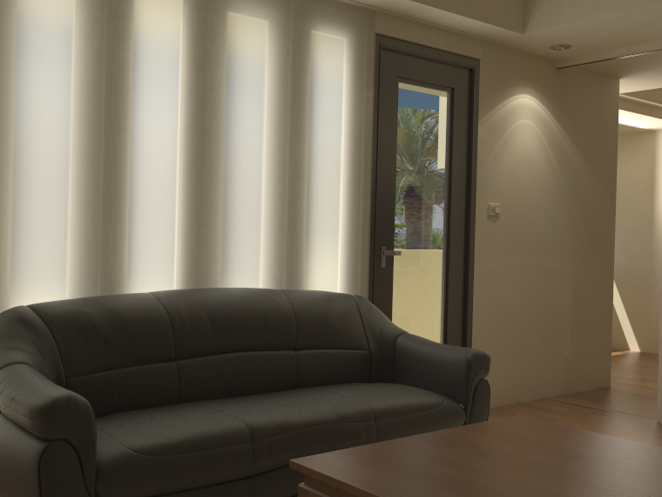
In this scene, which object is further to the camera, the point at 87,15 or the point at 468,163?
the point at 468,163

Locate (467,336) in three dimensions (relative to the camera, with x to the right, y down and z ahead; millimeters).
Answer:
(949, 610, 5407)

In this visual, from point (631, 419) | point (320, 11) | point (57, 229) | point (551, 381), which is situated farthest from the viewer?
point (551, 381)

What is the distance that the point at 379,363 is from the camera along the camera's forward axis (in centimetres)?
423

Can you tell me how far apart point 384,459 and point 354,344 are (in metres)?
1.66

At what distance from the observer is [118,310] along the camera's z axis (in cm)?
336

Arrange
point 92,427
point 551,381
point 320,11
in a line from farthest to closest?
point 551,381, point 320,11, point 92,427

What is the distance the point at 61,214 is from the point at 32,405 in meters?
1.25

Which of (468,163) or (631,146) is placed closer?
(468,163)

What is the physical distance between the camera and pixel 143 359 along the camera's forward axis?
336cm

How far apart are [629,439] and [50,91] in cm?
388

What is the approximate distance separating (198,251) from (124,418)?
1169mm

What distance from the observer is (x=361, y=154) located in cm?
472

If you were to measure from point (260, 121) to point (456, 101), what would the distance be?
1.68 meters

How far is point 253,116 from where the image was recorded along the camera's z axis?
13.8ft

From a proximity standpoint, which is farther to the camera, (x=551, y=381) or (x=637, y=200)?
(x=637, y=200)

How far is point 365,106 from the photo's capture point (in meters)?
4.73

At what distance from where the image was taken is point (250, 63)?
165 inches

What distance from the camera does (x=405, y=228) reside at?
16.7 ft

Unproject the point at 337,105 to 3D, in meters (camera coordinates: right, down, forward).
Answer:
(0.04, -0.85, 4.58)

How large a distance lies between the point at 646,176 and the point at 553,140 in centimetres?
336

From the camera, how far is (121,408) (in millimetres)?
3278

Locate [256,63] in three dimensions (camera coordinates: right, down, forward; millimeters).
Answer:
(-407, -1012, 4209)
